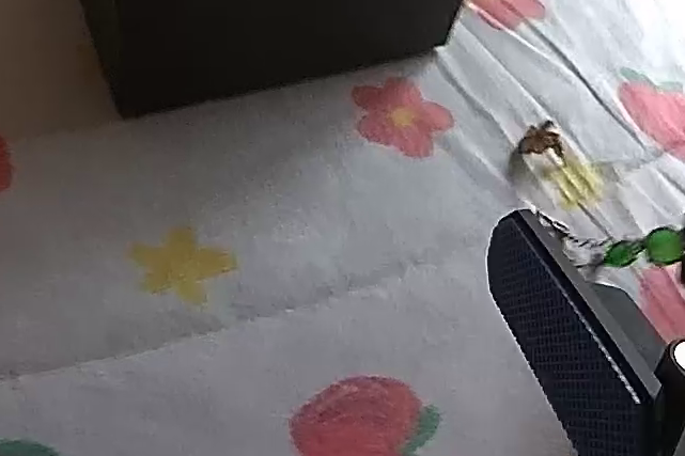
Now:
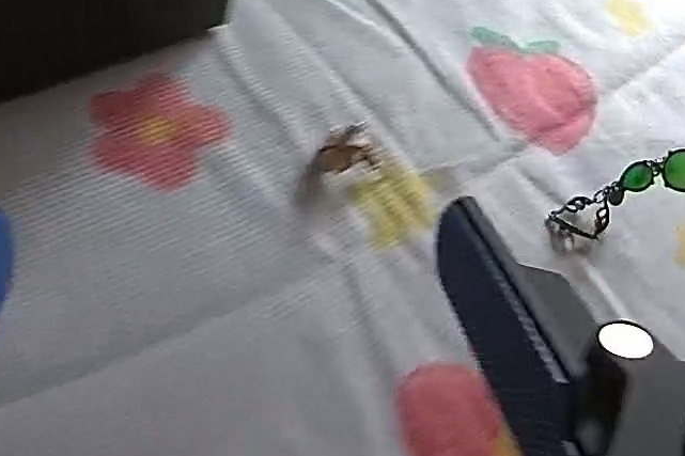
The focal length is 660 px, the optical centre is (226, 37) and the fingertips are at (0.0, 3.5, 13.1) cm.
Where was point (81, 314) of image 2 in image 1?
[361, 241]
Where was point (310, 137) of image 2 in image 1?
[512, 131]
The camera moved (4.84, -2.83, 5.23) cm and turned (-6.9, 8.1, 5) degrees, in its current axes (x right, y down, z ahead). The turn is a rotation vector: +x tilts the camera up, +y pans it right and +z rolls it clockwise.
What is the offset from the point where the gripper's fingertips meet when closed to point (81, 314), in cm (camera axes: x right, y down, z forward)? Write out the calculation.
Match in image 1: (361, 241)
Lens distortion: too large to triangulate
Depth ≈ 13.5 cm
Right of the camera ≈ -3.2 cm
Down from the camera ≈ 6.2 cm
From the fingertips = (right, down, depth) − fingertips = (-3.2, 6.2, 13.5) − (0.0, 3.5, 13.1) = (-3.2, 2.7, 0.4) cm
Between the fingers? no
